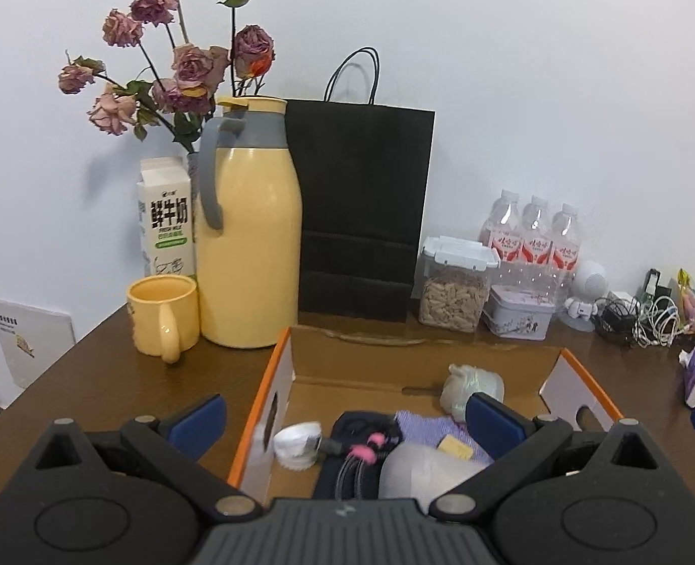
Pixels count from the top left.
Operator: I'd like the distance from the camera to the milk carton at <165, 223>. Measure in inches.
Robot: It's roughly 19.7 inches from the lens.
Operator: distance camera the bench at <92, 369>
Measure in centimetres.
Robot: Estimated at 37.3 centimetres.
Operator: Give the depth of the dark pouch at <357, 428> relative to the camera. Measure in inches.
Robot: It's 12.2 inches away.
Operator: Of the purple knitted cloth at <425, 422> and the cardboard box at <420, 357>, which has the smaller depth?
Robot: The purple knitted cloth sits closer.
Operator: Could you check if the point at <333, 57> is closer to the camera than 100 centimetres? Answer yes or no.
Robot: yes
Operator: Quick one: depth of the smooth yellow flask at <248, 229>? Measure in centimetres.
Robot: Looks like 41.6 centimetres.
